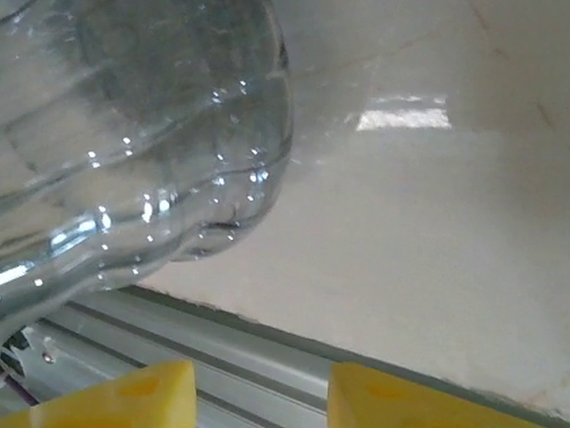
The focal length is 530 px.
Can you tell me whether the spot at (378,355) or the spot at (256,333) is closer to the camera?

the spot at (378,355)

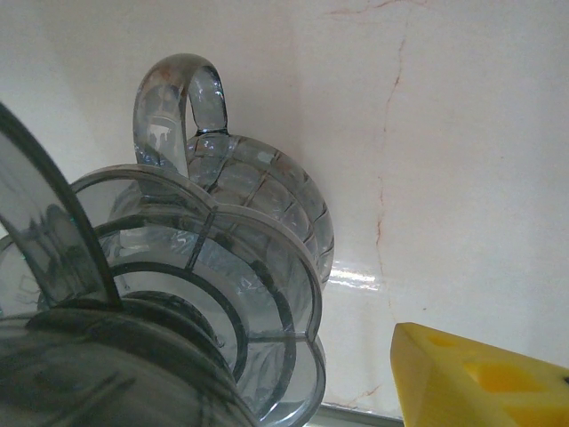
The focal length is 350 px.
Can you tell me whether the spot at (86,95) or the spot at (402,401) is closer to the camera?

the spot at (402,401)

